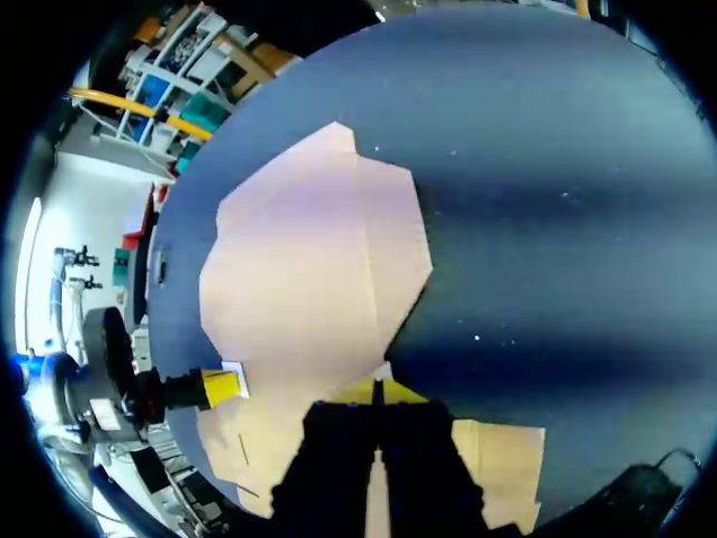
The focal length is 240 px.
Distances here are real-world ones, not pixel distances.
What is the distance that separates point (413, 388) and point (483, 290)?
6.6cm

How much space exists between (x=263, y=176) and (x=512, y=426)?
0.284 meters

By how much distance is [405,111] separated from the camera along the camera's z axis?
0.147 m

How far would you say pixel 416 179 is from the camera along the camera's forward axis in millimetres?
135

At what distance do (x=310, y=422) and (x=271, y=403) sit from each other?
0.436ft

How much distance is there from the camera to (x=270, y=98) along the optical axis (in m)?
0.264

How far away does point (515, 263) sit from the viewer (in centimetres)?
10.1

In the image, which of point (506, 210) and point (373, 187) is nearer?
point (506, 210)

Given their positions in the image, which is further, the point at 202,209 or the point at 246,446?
the point at 202,209

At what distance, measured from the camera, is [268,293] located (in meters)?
0.182

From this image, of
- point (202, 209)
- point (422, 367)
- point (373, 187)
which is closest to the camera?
point (422, 367)

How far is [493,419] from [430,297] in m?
0.078

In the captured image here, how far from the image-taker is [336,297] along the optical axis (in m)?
0.149

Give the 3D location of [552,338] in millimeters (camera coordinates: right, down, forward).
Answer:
(98, 33, 85)

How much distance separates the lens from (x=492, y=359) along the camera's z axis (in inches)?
3.92

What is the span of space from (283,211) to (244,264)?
0.065m

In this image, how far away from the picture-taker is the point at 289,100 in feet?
0.760

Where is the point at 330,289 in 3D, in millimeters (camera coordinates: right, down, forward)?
(-18, 13, 152)

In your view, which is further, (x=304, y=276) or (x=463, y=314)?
(x=304, y=276)

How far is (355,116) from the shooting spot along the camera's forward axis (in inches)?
6.67

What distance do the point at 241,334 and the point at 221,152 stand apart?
296 mm

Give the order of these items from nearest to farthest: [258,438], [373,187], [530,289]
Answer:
1. [530,289]
2. [373,187]
3. [258,438]

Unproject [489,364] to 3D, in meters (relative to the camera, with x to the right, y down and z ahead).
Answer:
(0.067, 0.048, 0.100)
